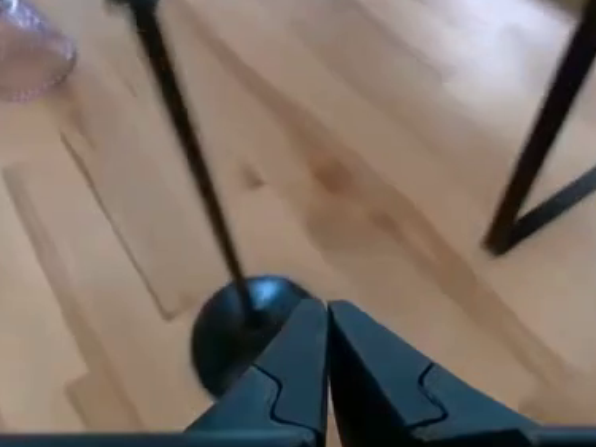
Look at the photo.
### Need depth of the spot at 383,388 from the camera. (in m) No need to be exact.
roughly 0.07 m

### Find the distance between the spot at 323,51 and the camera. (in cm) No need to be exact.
roughly 37 cm

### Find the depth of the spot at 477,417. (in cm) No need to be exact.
roughly 6 cm

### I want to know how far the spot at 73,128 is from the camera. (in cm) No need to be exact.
roughly 34 cm

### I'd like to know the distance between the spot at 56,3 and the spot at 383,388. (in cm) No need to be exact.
roughly 45 cm

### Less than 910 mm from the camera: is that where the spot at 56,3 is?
yes

